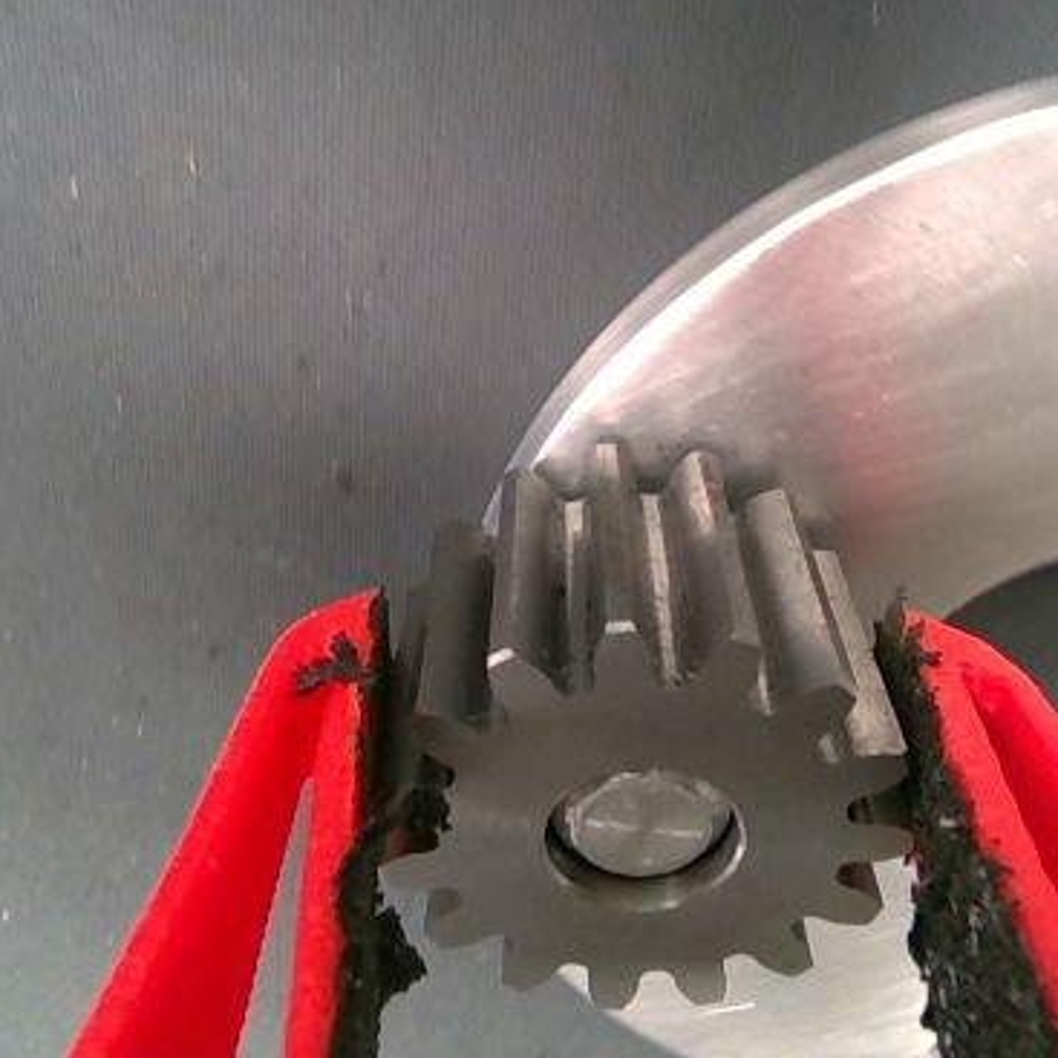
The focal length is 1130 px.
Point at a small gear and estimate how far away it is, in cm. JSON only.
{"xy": [650, 719], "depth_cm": 8.2}
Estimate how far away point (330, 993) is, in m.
0.07
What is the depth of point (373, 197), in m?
0.10
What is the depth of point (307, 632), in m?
0.09
